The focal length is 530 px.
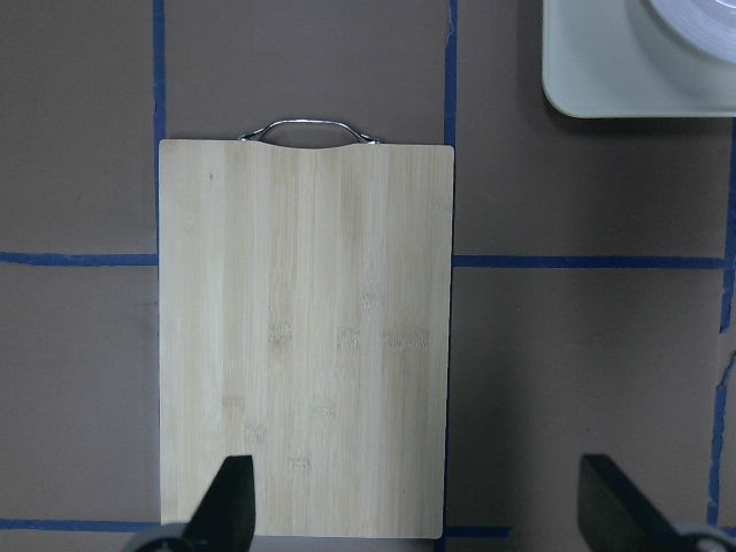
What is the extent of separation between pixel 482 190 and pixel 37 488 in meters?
0.467

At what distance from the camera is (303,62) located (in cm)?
44.2

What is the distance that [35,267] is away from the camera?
45.5cm

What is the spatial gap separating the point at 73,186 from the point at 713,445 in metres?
0.591

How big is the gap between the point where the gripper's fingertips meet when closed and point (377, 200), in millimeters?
305

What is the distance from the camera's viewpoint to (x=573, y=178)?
44.6cm

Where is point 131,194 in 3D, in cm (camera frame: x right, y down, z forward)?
(-20.2, -7.0, 45.0)

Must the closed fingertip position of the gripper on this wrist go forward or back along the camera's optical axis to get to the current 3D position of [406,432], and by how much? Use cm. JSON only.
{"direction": "forward", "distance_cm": 29.3}

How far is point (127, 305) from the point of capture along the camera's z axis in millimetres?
456

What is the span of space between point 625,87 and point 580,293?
0.173 metres

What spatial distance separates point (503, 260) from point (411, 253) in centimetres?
7.9

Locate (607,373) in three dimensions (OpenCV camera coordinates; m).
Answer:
(0.202, 0.081, 0.455)

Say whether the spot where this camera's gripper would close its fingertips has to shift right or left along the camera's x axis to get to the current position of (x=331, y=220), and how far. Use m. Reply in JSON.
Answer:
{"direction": "left", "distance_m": 0.045}

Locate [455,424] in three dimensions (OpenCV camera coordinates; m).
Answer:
(0.073, 0.127, 0.460)

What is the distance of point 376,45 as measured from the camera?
441 mm

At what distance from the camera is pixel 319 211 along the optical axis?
44.0 cm

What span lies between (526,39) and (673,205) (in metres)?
0.184

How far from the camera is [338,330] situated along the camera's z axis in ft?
1.465

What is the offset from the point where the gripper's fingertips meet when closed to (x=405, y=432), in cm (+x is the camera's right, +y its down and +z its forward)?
(1.7, 7.4, 29.3)

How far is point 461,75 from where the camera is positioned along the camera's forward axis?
0.442 meters

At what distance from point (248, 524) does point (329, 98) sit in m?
0.370

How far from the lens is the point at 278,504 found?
455 mm
